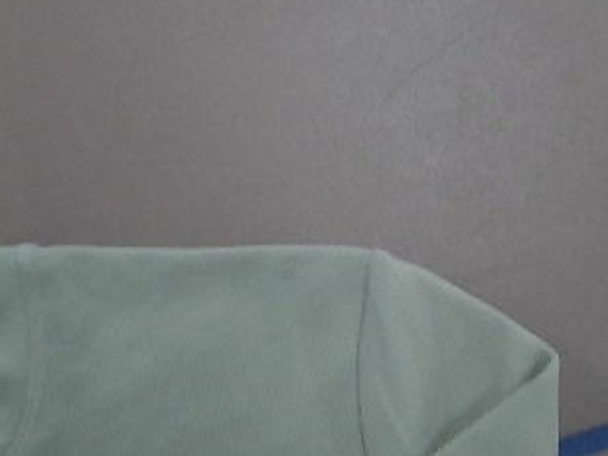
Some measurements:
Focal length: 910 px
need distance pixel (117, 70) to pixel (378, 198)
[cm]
About 14 centimeters.
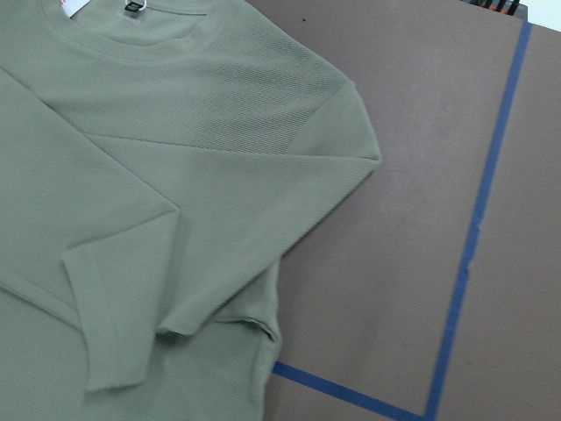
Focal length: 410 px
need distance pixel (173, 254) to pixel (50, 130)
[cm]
About 17 centimeters.
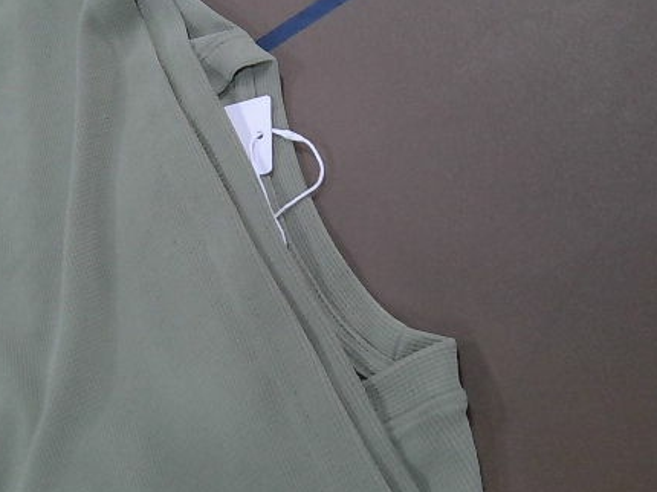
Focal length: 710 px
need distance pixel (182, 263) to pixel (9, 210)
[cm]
About 13 centimeters.
